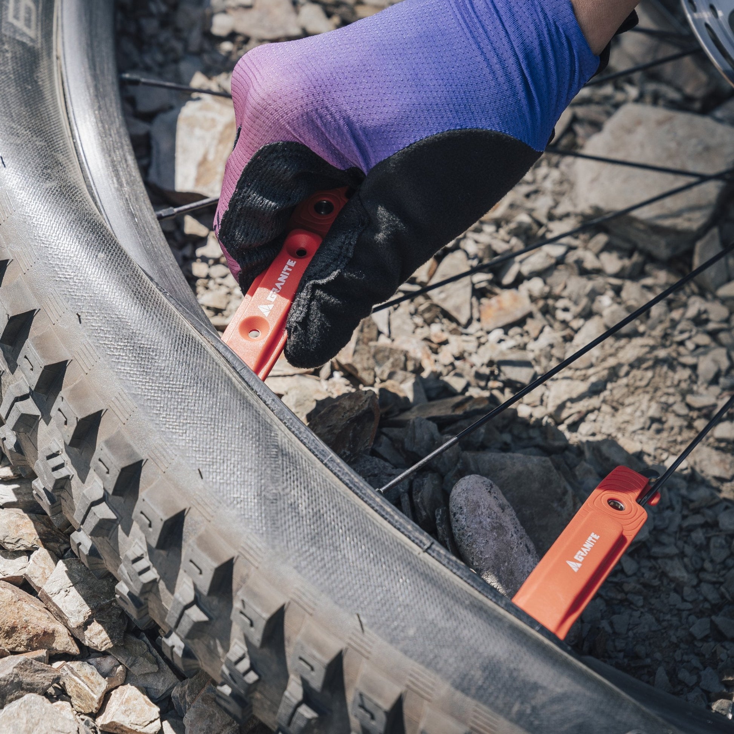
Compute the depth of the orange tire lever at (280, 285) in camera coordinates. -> 42.3 cm
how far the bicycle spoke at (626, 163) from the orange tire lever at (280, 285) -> 21.0 cm
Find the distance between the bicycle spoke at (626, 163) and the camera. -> 52.6 cm
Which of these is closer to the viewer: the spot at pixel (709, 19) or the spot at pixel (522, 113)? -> The spot at pixel (522, 113)
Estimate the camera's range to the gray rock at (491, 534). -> 41.7 cm
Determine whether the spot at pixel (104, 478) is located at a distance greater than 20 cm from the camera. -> Yes
